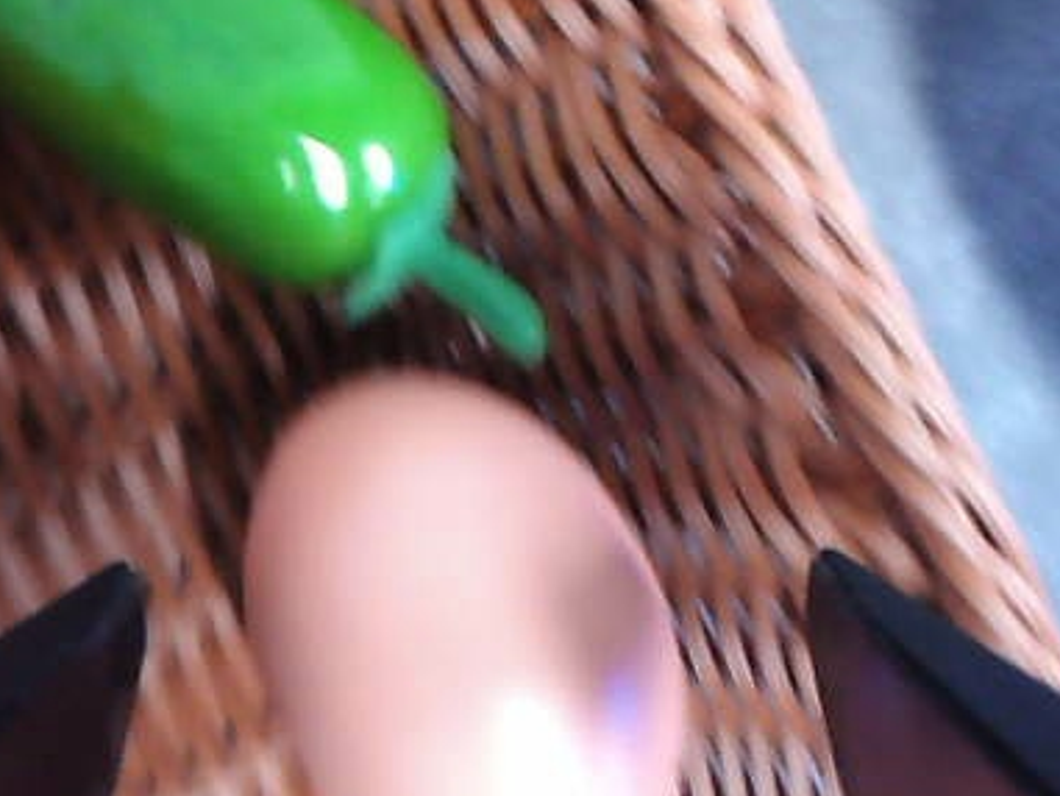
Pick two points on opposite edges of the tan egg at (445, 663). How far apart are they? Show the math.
True span ~ 4.2 cm
Endpoints: (292, 741), (647, 563)
Span in the image = sqrt((647 - 292)**2 + (741 - 563)**2) = 397 px
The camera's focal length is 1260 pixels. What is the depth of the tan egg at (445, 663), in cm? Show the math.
Distance = focal length * true span / span in the image = 1260 * 4.2 / 397 = 13.3 cm
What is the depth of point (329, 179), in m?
0.129
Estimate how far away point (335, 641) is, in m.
0.131
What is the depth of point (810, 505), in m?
0.141
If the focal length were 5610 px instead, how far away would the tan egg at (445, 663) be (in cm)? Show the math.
Distance = focal length * true span / span in the image = 5610 * 4.2 / 397 = 59.4 cm
